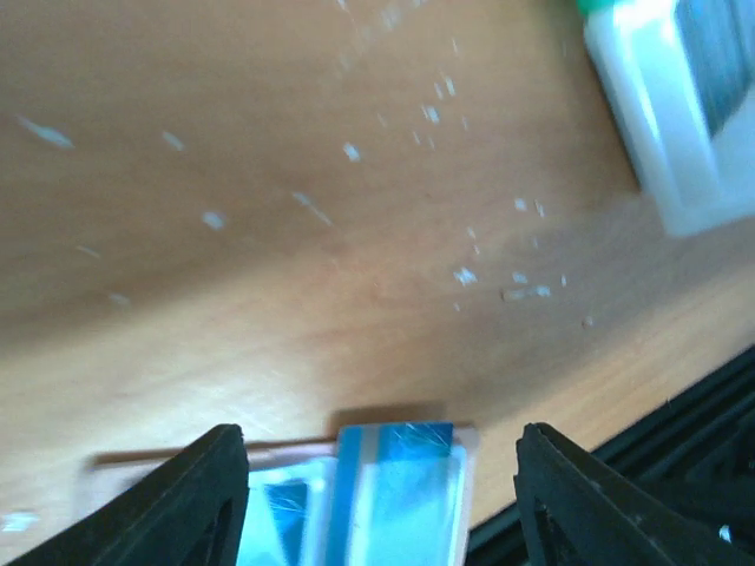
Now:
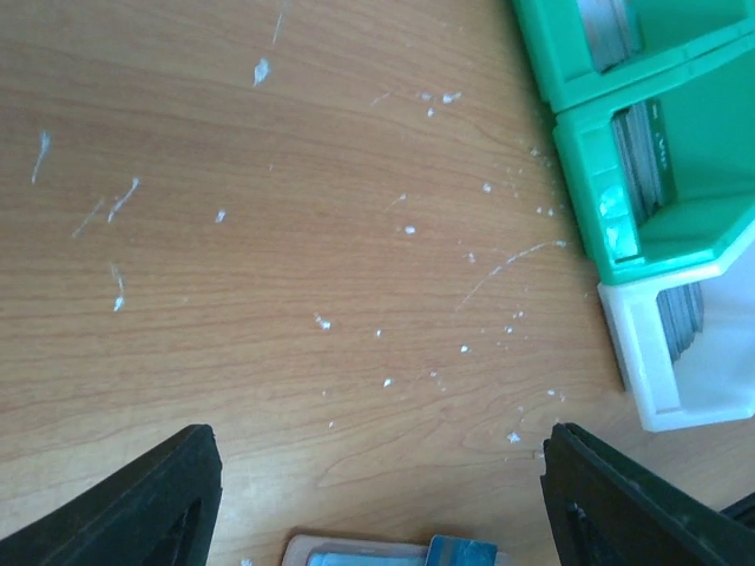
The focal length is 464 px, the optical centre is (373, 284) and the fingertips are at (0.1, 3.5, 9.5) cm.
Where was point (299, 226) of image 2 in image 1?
out of view
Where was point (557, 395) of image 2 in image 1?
[532, 207]
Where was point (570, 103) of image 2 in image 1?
out of view
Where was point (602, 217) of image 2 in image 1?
out of view
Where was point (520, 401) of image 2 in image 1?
[467, 221]
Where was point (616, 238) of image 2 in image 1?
out of view
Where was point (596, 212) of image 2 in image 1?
out of view
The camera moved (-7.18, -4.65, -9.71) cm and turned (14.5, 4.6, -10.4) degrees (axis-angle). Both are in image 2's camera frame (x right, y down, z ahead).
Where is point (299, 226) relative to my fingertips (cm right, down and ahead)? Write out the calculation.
In image 1: out of view, so can't triangulate
Depth ≈ 22.1 cm
Right of the camera = (x − centre x) × depth ÷ focal length = (299 − 373) × 22.1 ÷ 464 = -3.5 cm
Down from the camera = (y − centre y) × depth ÷ focal length = (226 − 284) × 22.1 ÷ 464 = -2.8 cm
Offset = (right, down, depth) − fingertips = (-3.5, -2.8, 22.1) − (0.1, 3.5, 9.5) = (-3.6, -6.3, 12.6) cm
Would the fingertips close on that exact spot? no
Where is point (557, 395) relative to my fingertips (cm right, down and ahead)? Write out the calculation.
In image 1: (532, 207)
Lens distortion: small
With the camera's turn undone = (532, 207) rotated by (-14.5, -4.6, 10.4) degrees = (492, 351)
Shift in x = 492 − 557 = -65 px
Pixels from centre = 492 − 373 = 119 px
Depth = (focal length × move right − pixels from centre × move ahead) ÷ shift = (464 × (-7.18) − 119 × (-9.71)) ÷ (-65) = (-3331.52 − (-1155.49)) ÷ (-65) = -2176.03 ÷ (-65) = 33.5 cm
Right of the camera = (x − centre x) × depth ÷ focal length = (557 − 373) × 33.5 ÷ 464 = 13.3 cm
Down from the camera = (y − centre y) × depth ÷ focal length = (395 − 284) × 33.5 ÷ 464 = 8.0 cm
Offset = (right, down, depth) − fingertips = (13.3, 8.0, 33.5) − (0.1, 3.5, 9.5) = (13.2, 4.5, 24.0) cm
Would the fingertips close on that exact spot? no
